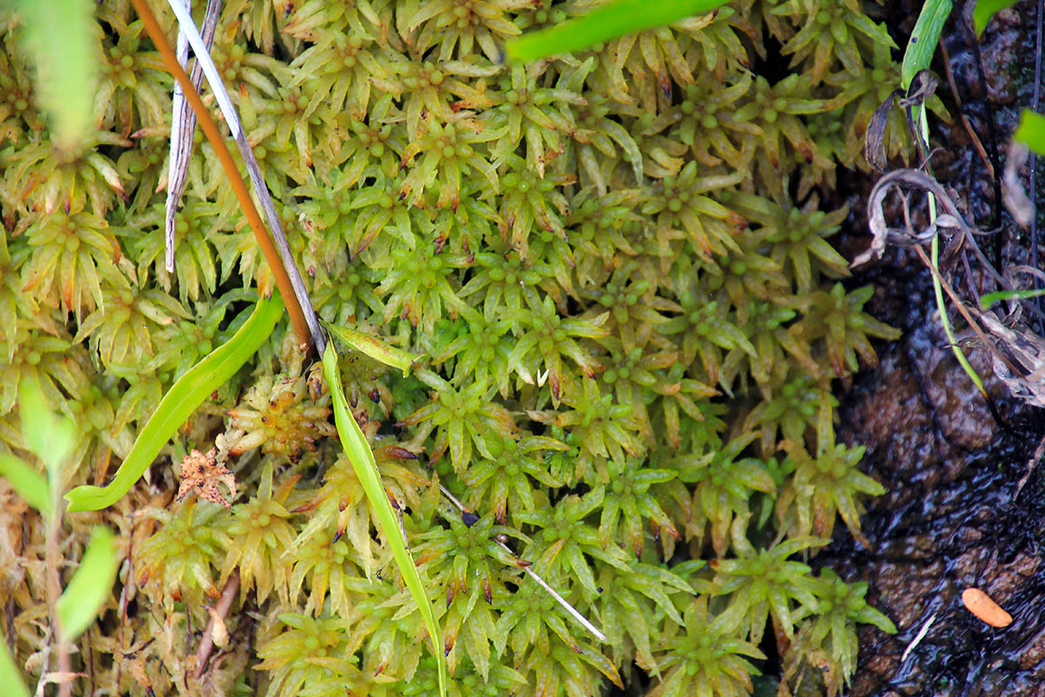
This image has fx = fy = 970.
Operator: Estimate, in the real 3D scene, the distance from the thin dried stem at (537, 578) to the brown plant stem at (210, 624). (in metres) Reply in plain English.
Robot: The distance of the thin dried stem at (537, 578) from the brown plant stem at (210, 624) is about 0.05 m.
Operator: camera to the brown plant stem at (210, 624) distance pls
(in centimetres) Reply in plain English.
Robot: Measured from the camera, the brown plant stem at (210, 624) is 16 cm away.
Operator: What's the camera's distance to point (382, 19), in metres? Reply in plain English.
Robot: Measured from the camera, point (382, 19) is 0.15 m away.
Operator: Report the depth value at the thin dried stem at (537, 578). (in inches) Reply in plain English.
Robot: The depth of the thin dried stem at (537, 578) is 6 in.
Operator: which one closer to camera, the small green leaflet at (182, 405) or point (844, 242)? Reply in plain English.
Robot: Weighing the small green leaflet at (182, 405) against point (844, 242) for camera distance, the nearer is the small green leaflet at (182, 405).
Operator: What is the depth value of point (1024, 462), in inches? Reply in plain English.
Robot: The range from the camera to point (1024, 462) is 6 in.
